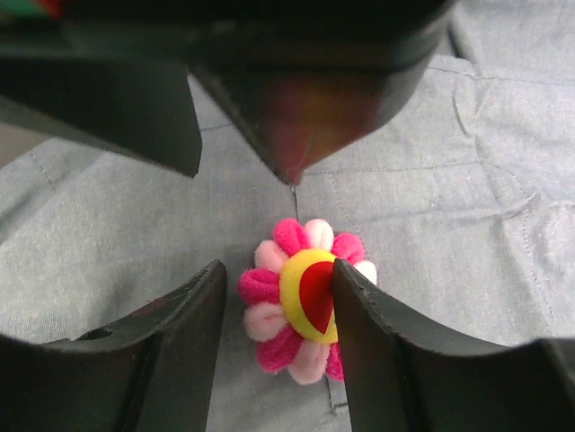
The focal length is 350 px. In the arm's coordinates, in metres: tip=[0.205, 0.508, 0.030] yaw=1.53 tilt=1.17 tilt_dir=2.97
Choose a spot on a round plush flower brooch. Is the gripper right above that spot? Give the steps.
Round plush flower brooch: at (286, 292)
Where the gripper would land: (278, 266)
Offset right in the image ≈ 0.000 m
Offset up in the image ≈ -0.011 m
Image right, in the arm's axes = (cos(yaw), sin(yaw)) = (cos(1.53), sin(1.53)) = (0.041, 0.999)
Image up, in the arm's axes = (-sin(yaw), cos(yaw)) = (-0.999, 0.041)
Move = offset right * image right + offset up * image up = 0.000 * (0.041, 0.999) + (-0.011) * (-0.999, 0.041) = (0.011, 0.000) m
Goal = tip + move = (0.205, 0.508) + (0.011, 0.000) = (0.216, 0.508) m
Length of the move = sqrt(0.011^2 + 0.000^2) = 0.011 m
Lined up (within 0.02 m)? 0.011 < 0.02, so yes
